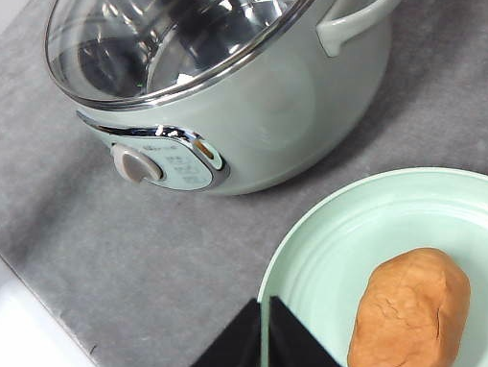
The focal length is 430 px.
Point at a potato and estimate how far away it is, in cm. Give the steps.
Location: (415, 300)
Opposite edges: (356, 315), (460, 341)
Span in pixels = √((460 − 356)² + (341 − 315)²) = 107 px
True span ≈ 5.5 cm
Distance = focal length × true span / span in pixels = 430 × 5.5 / 107 = 22.1 cm
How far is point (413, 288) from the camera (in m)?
0.23
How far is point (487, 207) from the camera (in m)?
0.27
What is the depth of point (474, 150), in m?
0.30
